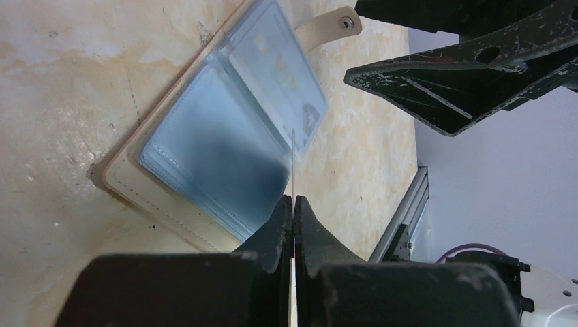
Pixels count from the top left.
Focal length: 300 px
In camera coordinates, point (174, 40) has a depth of 140 mm.
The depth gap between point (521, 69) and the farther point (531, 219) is 440 mm.
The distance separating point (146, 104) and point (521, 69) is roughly 170 mm.
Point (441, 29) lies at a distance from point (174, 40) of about 182 mm.
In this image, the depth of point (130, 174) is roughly 119 mm.
